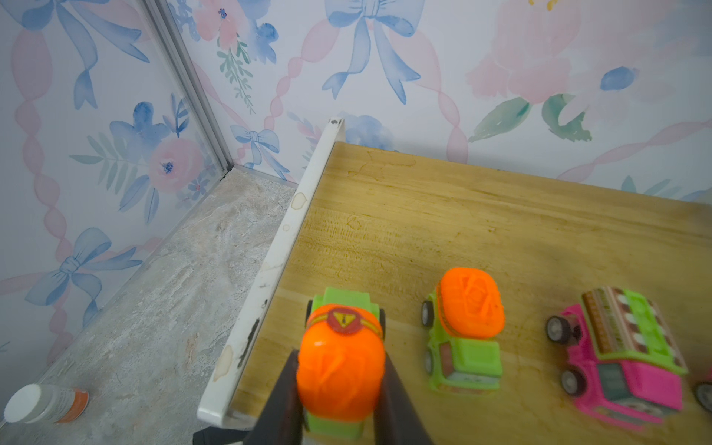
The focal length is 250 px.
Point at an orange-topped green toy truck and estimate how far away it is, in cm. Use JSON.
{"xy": [463, 311], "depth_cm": 10.9}
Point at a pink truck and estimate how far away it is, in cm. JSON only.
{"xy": [621, 379], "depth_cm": 10.3}
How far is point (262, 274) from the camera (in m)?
0.131
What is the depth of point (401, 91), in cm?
41.5
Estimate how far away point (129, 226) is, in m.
0.545
